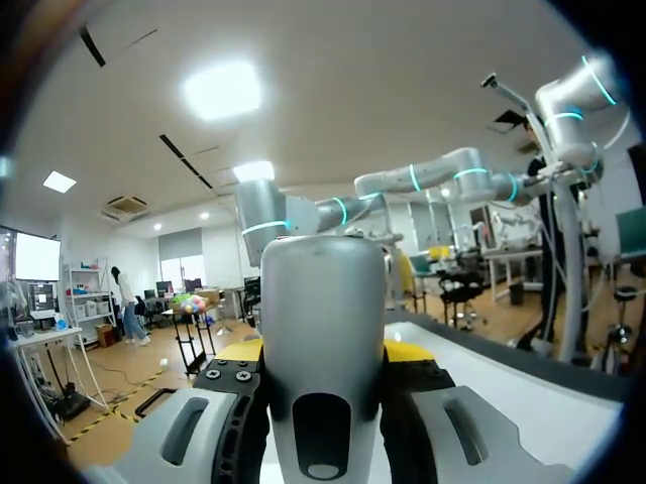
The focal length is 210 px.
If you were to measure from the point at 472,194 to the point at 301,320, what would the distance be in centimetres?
69.6

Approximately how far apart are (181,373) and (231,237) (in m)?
3.492

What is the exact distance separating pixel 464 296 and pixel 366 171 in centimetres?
281.6

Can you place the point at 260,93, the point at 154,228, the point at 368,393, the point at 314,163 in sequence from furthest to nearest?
the point at 154,228 > the point at 314,163 > the point at 260,93 > the point at 368,393

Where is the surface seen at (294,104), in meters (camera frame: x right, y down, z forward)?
(-0.351, -1.504, 1.826)

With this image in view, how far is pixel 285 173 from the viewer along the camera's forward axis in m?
3.453

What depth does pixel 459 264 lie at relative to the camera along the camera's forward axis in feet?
8.185

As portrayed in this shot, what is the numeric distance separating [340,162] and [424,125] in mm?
1517

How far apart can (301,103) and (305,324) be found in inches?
92.80

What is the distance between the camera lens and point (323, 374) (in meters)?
0.068

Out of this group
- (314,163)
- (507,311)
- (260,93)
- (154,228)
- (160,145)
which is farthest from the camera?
(154,228)

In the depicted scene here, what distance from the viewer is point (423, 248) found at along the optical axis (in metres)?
4.791

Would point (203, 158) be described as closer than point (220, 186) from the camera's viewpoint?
Yes

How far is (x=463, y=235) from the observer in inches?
177.99

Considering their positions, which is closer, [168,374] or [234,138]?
[168,374]

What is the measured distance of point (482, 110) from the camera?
6.029ft

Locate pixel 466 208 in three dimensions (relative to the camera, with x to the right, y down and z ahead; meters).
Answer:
(3.659, -1.090, 4.726)

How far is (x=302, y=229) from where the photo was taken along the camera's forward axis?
51.6 centimetres

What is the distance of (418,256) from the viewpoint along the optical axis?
249.0 cm

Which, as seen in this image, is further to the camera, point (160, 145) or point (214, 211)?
point (214, 211)

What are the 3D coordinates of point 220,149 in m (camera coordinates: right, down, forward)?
(-1.380, -1.282, 2.281)

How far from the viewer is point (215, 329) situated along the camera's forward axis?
3708 millimetres

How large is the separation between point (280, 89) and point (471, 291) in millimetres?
2951
